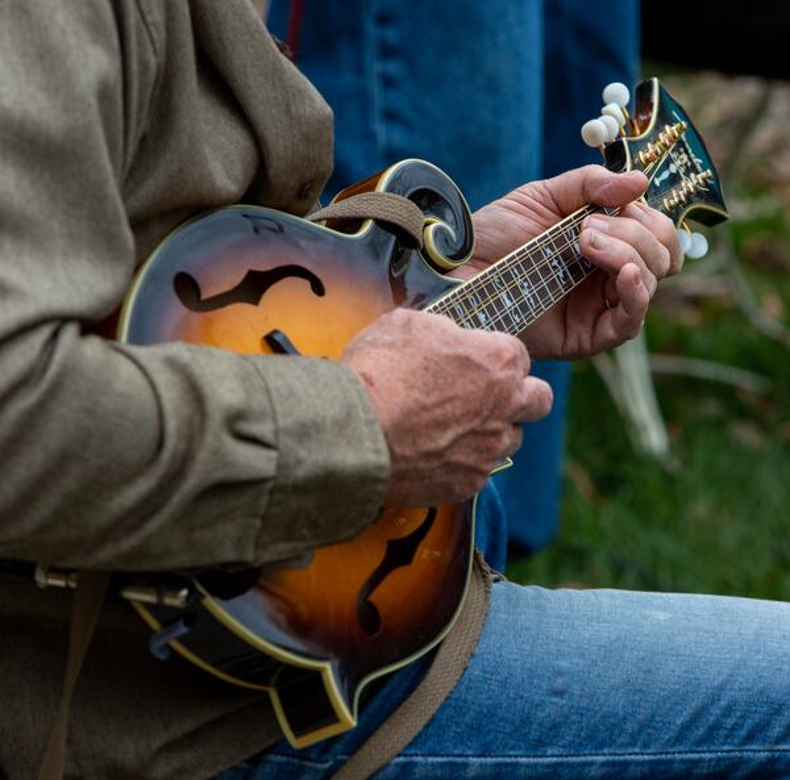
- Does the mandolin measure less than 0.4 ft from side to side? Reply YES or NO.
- NO
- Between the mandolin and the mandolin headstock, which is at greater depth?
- the mandolin headstock
